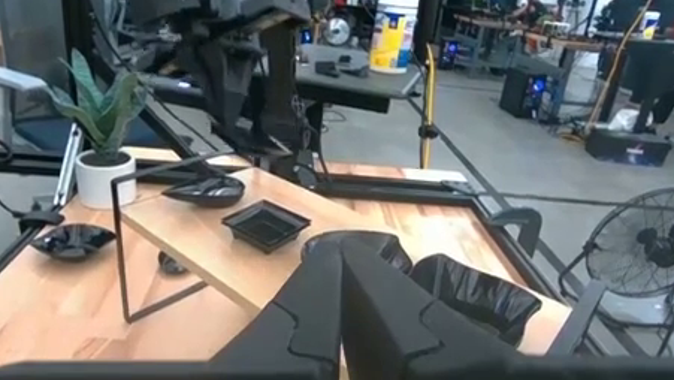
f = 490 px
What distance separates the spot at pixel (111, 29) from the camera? 31.2 inches
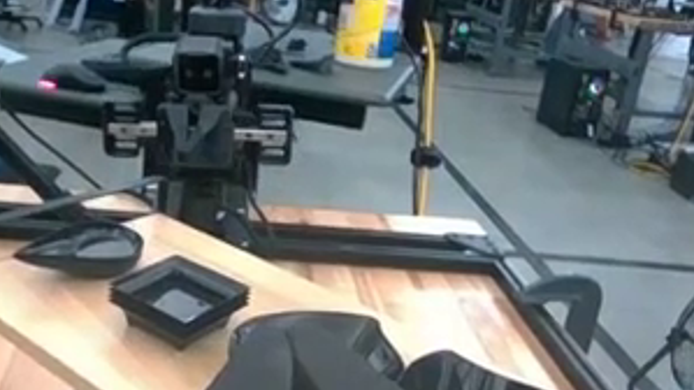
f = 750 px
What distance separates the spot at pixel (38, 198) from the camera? 35.5 inches
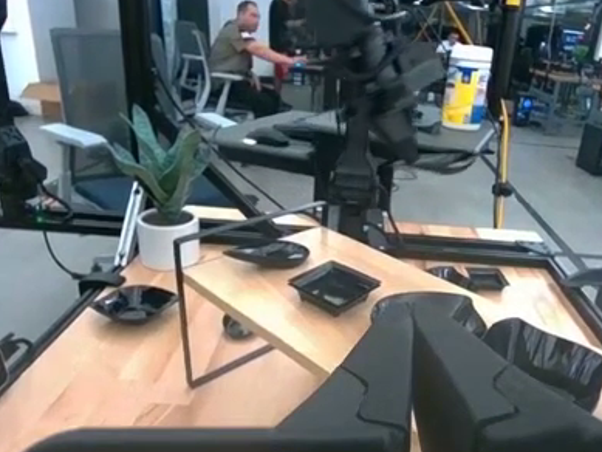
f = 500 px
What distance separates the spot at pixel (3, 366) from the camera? 22.1 inches
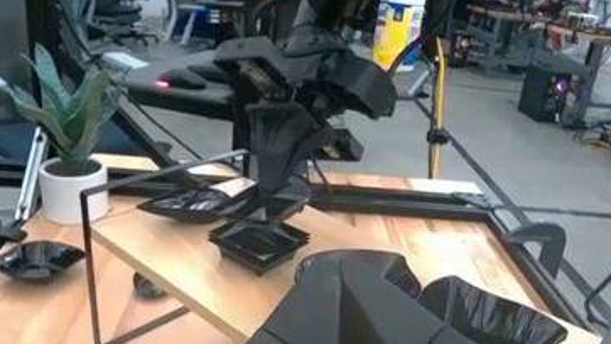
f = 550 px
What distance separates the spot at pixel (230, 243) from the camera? 17.5 inches
